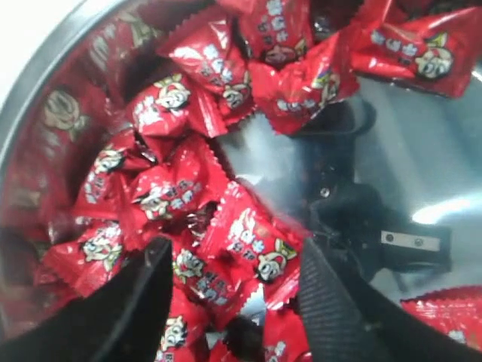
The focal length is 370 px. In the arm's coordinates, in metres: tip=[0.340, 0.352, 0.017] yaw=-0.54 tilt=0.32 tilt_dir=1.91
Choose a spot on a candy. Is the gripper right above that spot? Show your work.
Candy: at (275, 30)
Where the gripper would land: (244, 254)
Offset right in the image ≈ 0.007 m
Offset up in the image ≈ 0.073 m
Image right, in the arm's axes = (cos(yaw), sin(yaw)) = (cos(-0.54), sin(-0.54)) = (0.858, -0.514)
Image up, in the arm's axes = (-sin(yaw), cos(yaw)) = (0.514, 0.858)
Move = offset right × image right + offset up × image up = 0.007 × (0.858, -0.514) + 0.073 × (0.514, 0.858) = (0.044, 0.059) m
Goal = tip + move = (0.340, 0.352) + (0.044, 0.059) = (0.384, 0.411) m
Distance to move = √(0.044² + 0.059²) = 0.074 m
Lined up (within 0.02 m)? 0.074 ≥ 0.02, so no
